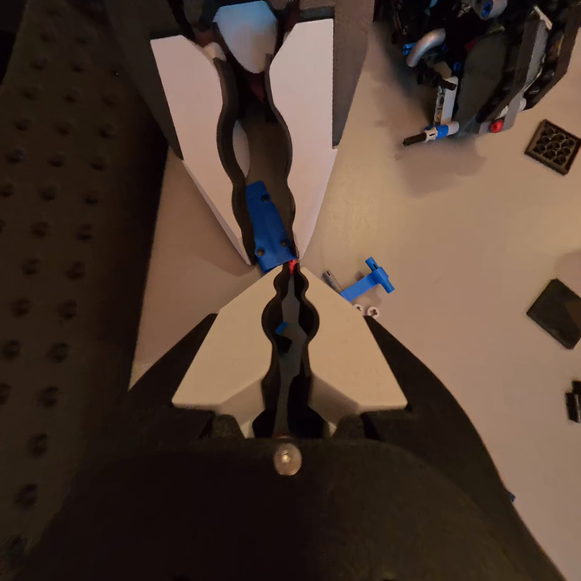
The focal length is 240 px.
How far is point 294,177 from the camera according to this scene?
116 mm

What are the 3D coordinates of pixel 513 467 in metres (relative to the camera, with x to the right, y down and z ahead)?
(0.127, 0.100, 0.138)

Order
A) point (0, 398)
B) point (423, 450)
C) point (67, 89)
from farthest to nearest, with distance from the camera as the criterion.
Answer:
point (67, 89), point (0, 398), point (423, 450)

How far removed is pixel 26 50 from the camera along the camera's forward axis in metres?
0.151

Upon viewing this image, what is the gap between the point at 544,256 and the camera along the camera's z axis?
6.36 inches

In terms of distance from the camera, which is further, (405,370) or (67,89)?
(67,89)

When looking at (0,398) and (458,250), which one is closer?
(0,398)

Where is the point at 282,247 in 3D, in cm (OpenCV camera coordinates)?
(-0.5, -2.7, 15.2)

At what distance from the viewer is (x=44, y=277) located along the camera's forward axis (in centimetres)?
12.9

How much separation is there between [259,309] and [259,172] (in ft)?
0.367

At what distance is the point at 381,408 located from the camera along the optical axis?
6.3cm

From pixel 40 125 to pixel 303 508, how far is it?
22.5cm

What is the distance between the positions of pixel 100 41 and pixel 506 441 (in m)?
0.346

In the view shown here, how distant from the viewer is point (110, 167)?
0.466ft

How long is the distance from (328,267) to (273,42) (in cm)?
11.1

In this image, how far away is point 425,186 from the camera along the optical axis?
16.8 centimetres

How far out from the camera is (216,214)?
13.3cm

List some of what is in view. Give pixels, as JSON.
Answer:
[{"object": "tiny red pin", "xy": [292, 266]}]
